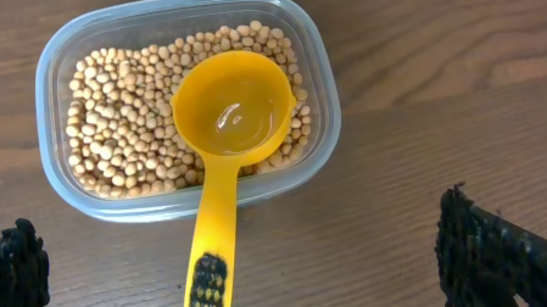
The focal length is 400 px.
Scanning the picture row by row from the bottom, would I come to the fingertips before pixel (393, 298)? No.
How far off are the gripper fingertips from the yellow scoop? Close to 0.147 m.
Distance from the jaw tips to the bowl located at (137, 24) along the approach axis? Still 0.160 m.
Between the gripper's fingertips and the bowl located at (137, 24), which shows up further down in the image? The gripper's fingertips are further down in the image.
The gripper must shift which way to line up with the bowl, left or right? Easy: left.
